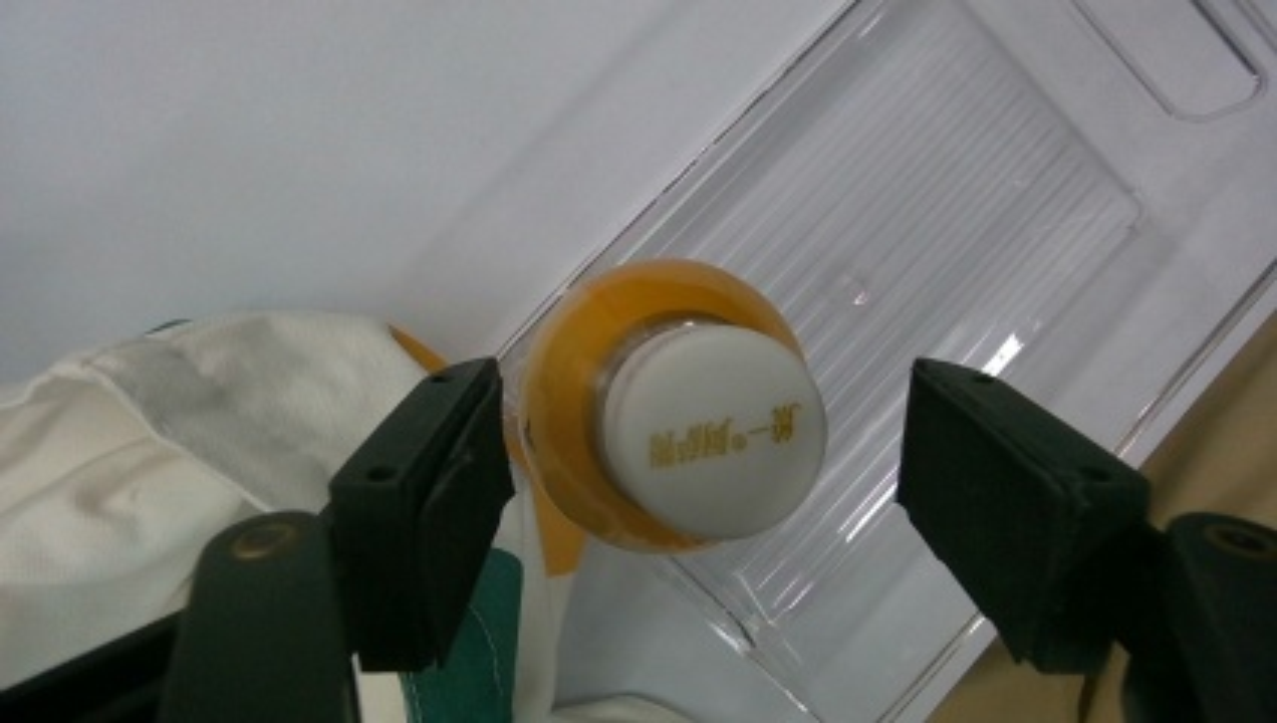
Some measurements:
Q: Could a parallel gripper set to 2 cm close around the white cap?
A: No
